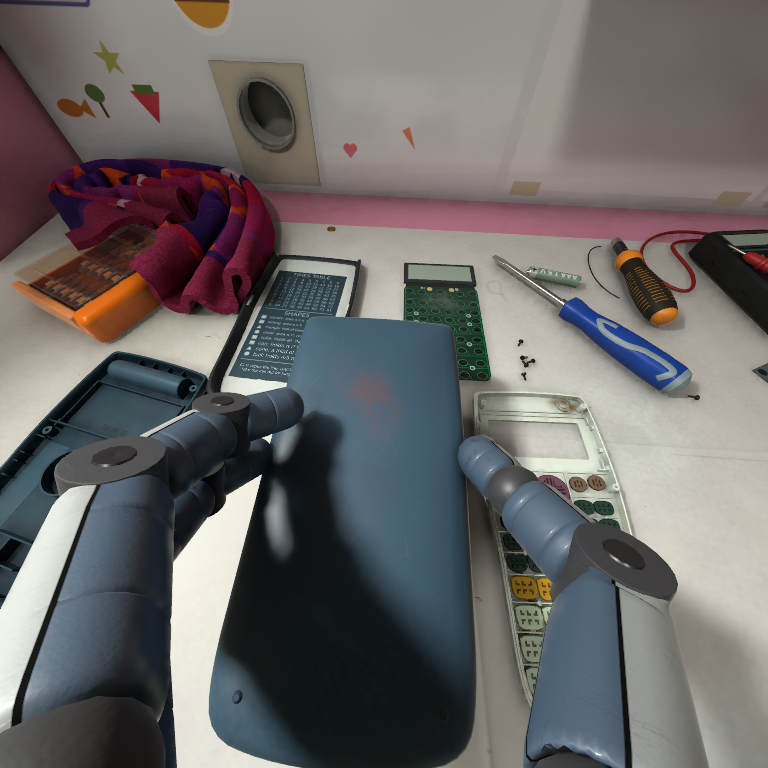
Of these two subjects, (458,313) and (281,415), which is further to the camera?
(458,313)

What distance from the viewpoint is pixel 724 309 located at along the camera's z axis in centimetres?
26.2

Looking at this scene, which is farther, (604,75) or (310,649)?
(604,75)

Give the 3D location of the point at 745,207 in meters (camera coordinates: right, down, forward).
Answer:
(0.400, -0.195, 0.341)

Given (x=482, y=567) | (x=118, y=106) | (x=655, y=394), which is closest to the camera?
(x=482, y=567)

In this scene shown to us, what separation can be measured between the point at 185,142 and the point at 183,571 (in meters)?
0.40

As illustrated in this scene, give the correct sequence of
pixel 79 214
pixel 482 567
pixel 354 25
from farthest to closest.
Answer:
pixel 79 214 > pixel 354 25 > pixel 482 567

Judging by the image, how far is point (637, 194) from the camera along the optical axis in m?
0.34

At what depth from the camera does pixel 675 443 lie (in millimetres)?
195

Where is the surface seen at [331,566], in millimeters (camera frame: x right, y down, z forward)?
(-17, 60, 102)

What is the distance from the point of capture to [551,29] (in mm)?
244

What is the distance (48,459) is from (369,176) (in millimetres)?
364

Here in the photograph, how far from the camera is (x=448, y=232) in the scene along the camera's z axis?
318mm

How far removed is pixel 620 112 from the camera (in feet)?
0.93

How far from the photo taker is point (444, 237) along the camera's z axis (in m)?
0.31

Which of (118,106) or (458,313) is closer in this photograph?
(458,313)

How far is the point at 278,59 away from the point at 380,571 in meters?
0.39

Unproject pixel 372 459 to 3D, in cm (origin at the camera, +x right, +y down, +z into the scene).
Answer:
(-0.5, 3.0, 12.2)

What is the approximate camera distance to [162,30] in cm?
25.8

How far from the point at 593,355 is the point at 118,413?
33.3 cm

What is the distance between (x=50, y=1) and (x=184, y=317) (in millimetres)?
278

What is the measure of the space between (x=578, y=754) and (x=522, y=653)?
0.396 ft

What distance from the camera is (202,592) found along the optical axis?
149 millimetres
